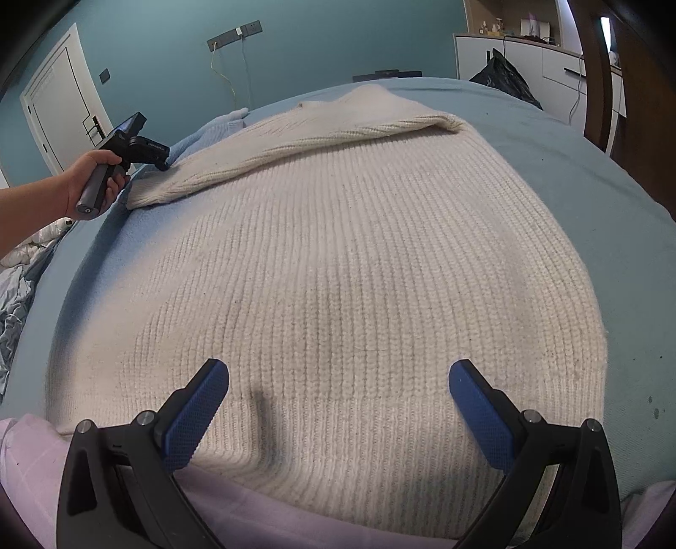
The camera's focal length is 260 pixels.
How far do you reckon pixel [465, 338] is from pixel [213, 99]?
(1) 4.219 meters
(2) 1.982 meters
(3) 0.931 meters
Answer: 2
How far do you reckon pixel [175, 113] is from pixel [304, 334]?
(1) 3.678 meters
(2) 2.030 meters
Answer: 2
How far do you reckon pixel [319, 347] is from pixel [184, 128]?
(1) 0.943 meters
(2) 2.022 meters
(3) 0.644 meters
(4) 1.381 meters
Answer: 2
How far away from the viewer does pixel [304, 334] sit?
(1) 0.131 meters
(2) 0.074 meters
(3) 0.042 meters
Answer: 1
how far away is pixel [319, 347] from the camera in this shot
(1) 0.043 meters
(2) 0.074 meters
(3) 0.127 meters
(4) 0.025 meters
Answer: 3
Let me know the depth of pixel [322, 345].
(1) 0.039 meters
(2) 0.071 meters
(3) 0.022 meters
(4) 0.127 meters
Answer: 4
